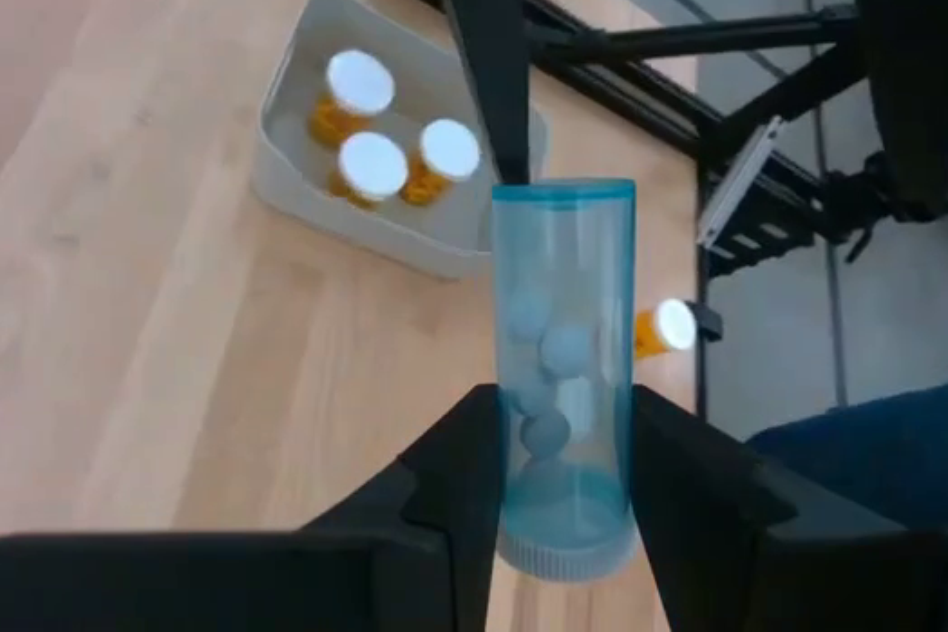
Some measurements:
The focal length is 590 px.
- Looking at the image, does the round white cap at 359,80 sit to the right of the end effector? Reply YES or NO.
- NO
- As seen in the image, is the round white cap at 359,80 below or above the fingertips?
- above
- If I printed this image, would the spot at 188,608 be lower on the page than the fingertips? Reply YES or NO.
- YES
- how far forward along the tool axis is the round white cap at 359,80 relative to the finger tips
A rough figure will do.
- 13 inches
